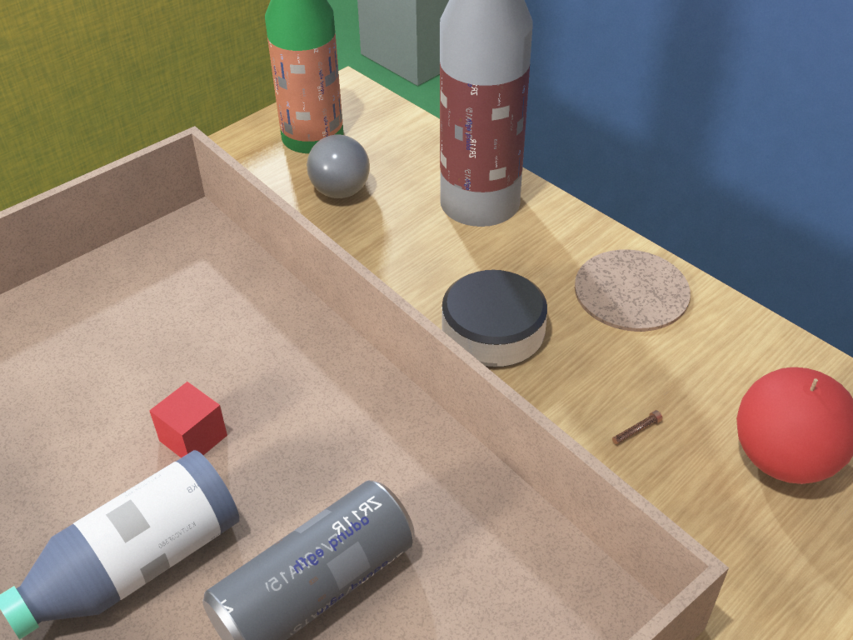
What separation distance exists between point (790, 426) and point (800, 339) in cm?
16.8

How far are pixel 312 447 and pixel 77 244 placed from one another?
31.3 cm

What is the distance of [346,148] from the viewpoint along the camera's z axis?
0.914 m

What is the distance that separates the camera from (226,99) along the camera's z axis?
1.217 metres

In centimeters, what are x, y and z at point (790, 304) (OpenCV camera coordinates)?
(41.5, -1.8, 113.9)

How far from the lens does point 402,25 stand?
229.7cm

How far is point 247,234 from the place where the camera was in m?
0.913

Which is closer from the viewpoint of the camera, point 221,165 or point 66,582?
point 66,582

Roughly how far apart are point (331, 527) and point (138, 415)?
0.217 metres

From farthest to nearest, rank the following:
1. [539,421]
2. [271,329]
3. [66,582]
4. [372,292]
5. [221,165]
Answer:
[221,165], [271,329], [372,292], [539,421], [66,582]

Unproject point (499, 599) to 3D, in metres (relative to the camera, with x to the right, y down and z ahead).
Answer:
(0.048, 0.183, 0.652)

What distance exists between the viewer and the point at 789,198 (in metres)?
1.065

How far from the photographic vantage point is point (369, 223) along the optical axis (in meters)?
0.926

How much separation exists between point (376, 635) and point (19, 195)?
692mm

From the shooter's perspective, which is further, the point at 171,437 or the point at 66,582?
the point at 171,437

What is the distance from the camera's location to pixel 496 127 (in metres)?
0.845

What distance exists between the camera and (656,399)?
774 mm
